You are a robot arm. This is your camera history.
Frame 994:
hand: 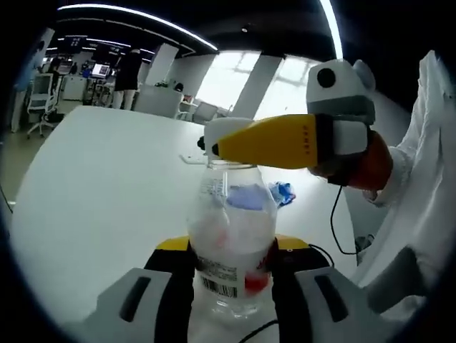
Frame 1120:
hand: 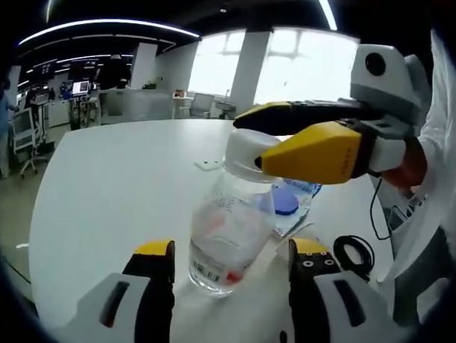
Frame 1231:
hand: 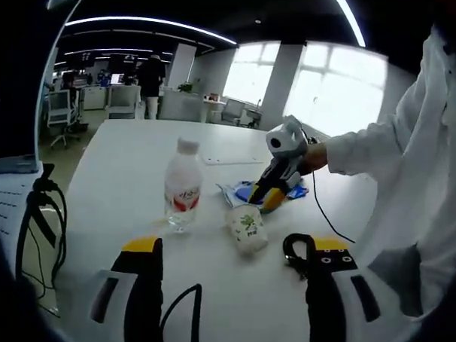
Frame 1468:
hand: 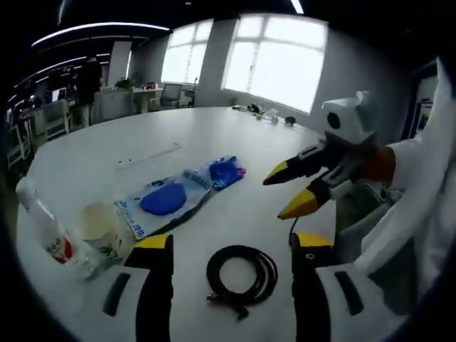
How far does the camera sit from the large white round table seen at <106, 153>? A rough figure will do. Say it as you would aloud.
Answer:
thirty-nine centimetres
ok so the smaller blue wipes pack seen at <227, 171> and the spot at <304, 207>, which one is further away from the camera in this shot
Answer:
the smaller blue wipes pack seen at <227, 171>
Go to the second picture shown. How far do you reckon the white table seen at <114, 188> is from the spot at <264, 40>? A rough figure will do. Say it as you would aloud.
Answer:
three hundred forty-six centimetres
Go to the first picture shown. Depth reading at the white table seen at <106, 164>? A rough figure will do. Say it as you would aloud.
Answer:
twenty-five centimetres
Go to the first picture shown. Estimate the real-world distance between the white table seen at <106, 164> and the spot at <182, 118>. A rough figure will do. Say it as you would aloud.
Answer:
three hundred seventeen centimetres
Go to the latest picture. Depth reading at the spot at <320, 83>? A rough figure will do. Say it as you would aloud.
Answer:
one hundred sixty-seven centimetres
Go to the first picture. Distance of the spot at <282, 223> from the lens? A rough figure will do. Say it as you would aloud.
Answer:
thirty-four centimetres
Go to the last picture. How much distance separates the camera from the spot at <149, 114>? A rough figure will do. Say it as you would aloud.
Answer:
eighty-six centimetres
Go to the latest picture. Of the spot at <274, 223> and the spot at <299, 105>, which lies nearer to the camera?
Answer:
the spot at <274, 223>
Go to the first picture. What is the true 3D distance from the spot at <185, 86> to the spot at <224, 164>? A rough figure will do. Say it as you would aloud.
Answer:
five hundred fifty-one centimetres
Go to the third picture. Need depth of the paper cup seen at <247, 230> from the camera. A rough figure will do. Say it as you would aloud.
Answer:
twenty-six centimetres
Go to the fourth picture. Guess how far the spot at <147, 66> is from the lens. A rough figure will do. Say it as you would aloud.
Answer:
three hundred fifty-nine centimetres
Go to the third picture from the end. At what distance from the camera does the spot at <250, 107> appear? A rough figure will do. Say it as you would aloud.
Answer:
two hundred eighty-eight centimetres
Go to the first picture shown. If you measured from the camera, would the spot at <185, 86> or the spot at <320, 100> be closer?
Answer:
the spot at <320, 100>
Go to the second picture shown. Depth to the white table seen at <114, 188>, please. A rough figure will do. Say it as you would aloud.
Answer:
twenty-six centimetres
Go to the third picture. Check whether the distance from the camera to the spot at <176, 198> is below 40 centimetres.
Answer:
yes
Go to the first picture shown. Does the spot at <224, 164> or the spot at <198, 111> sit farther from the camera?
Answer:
the spot at <198, 111>
